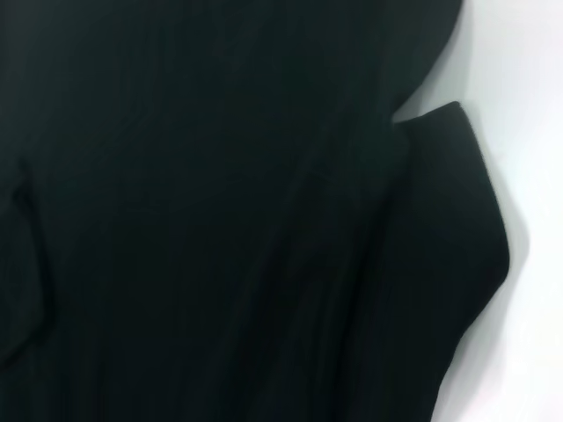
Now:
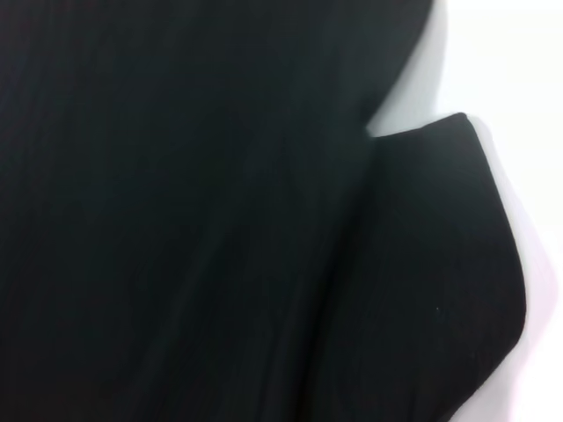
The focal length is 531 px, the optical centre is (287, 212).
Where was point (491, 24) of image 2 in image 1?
[509, 30]
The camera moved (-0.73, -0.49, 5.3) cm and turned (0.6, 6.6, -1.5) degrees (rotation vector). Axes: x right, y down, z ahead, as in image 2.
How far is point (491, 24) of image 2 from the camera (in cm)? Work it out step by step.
In image 1: (509, 30)
Lens distortion: small
Corrected for the turn = (509, 30) rotated by (-0.6, -6.6, 1.5) degrees = (444, 48)
Disparity in x = 444 - 491 = -47 px
Pixels from centre = 444 - 287 = 157 px
Depth = (focal length · move right - pixels from centre · move ahead) / disparity = (531 · (-0.73) - 157 · 5.3) / (-47) = (-387.63 - 832.1) / (-47) = -1219.73 / (-47) = 26.0 cm
